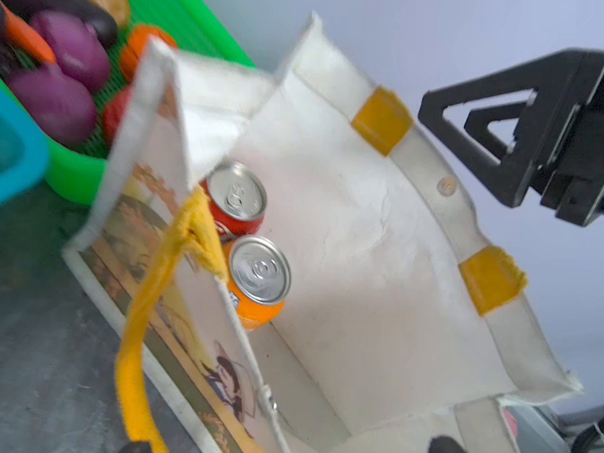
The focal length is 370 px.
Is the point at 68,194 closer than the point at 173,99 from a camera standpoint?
No

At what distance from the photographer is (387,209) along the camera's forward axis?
12.10 inches

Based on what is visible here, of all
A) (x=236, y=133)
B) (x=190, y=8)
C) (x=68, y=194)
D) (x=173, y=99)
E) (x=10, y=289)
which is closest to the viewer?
(x=173, y=99)

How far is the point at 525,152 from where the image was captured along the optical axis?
18.0 cm

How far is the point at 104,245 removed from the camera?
0.310m

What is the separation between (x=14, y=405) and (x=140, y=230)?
0.482 feet

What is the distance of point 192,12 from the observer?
43.0 cm

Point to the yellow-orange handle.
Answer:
(142,327)

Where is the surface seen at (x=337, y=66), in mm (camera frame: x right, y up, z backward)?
(23, 100, -259)

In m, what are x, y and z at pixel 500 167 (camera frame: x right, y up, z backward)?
(0.096, 0.026, -0.189)

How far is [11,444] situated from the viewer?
231mm

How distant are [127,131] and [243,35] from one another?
1.248ft

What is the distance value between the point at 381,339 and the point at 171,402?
186 mm

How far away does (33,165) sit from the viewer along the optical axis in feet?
0.749

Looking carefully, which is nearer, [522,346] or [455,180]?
[522,346]

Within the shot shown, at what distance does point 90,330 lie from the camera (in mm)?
293

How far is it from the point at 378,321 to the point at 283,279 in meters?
0.097

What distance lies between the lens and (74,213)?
335mm
